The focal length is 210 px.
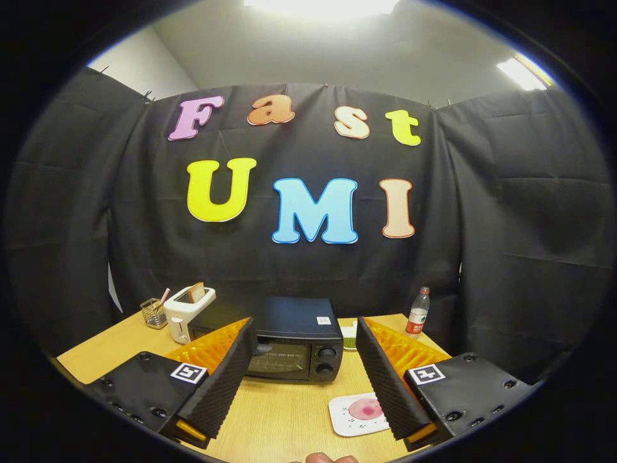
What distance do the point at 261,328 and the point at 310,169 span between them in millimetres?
713

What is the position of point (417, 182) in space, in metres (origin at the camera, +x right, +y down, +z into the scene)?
(0.532, -0.276, 0.890)

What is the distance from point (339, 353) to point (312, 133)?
0.943m

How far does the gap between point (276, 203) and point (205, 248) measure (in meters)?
0.360

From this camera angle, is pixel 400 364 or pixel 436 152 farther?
pixel 436 152

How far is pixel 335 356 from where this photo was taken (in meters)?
0.343

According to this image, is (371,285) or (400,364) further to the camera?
(371,285)

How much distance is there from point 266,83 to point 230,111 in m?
0.303

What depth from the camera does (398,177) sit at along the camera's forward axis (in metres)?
0.881

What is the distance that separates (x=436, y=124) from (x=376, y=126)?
44.2 cm

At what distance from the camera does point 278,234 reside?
814 mm

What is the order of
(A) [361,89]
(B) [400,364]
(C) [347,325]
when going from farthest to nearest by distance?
(A) [361,89]
(C) [347,325]
(B) [400,364]

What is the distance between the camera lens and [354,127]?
34.61 inches

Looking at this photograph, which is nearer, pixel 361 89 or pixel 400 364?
pixel 400 364

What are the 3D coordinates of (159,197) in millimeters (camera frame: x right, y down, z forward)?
(-681, -179, 748)

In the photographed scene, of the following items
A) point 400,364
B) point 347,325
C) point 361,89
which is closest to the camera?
point 400,364

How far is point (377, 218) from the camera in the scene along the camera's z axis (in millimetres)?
865

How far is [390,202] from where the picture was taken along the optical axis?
0.866 meters

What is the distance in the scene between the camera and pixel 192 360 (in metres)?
0.071

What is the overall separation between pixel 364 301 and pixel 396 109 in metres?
1.199

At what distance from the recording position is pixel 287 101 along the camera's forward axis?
2.782ft

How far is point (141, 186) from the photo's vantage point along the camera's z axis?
73.1 cm

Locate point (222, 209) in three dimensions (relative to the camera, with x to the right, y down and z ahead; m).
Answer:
(-0.352, -0.101, 0.789)
